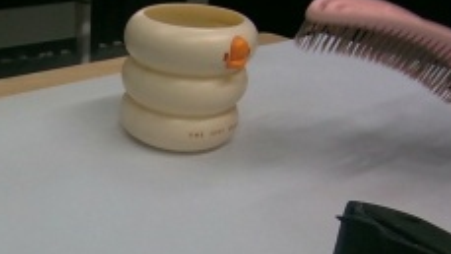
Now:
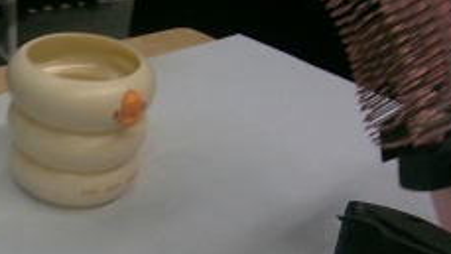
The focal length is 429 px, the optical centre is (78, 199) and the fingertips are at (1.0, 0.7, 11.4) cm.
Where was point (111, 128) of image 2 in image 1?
[218, 73]
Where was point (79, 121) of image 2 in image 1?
[192, 63]
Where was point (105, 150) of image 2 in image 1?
[212, 93]
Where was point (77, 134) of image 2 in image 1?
[188, 79]
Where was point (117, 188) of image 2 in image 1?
[221, 133]
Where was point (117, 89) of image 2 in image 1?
[226, 35]
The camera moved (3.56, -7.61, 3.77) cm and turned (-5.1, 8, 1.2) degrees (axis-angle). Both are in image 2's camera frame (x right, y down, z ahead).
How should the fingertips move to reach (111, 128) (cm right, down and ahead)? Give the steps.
In image 1: (218, 73)
Lens distortion: small
Corrected for the turn = (218, 73) rotated by (5.1, -8, -1.2) degrees = (154, 33)
Shift in y = 33 − 128 = -95 px
Pixels from centre = 33 − 199 = -166 px
Depth = (focal length × move down − pixels from centre × move ahead) ÷ shift = (429 × (-7.61) − (-166) × 3.77) ÷ (-95) = (-3264.69 − (-625.82)) ÷ (-95) = -2638.87 ÷ (-95) = 27.8 cm
Right of the camera = (x − centre x) × depth ÷ focal length = (111 − 78) × 27.8 ÷ 429 = 2.1 cm
Down from the camera = (y − centre y) × depth ÷ focal length = (128 − 199) × 27.8 ÷ 429 = -4.6 cm
From the fingertips = (right, down, depth) − fingertips = (2.1, -4.6, 27.8) − (1.0, 0.7, 11.4) = (1.1, -5.3, 16.4) cm
Is that point where the fingertips would close? no
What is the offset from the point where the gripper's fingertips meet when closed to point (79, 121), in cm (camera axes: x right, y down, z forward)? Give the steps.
In image 1: (192, 63)
Lens distortion: small
Corrected for the turn = (192, 63) rotated by (5.1, -8, -1.2) degrees = (129, 22)
Shift in y = 22 − 121 = -99 px
Pixels from centre = 22 − 199 = -177 px
Depth = (focal length × move down − pixels from centre × move ahead) ÷ shift = (429 × (-7.61) − (-177) × 3.77) ÷ (-99) = (-3264.69 − (-667.29)) ÷ (-99) = -2597.4 ÷ (-99) = 26.2 cm
Right of the camera = (x − centre x) × depth ÷ focal length = (79 − 78) × 26.2 ÷ 429 = 0.1 cm
Down from the camera = (y − centre y) × depth ÷ focal length = (121 − 199) × 26.2 ÷ 429 = -4.8 cm
From the fingertips = (right, down, depth) − fingertips = (0.1, -4.8, 26.2) − (1.0, 0.7, 11.4) = (-0.9, -5.5, 14.8) cm
Is that point where the fingertips would close? no
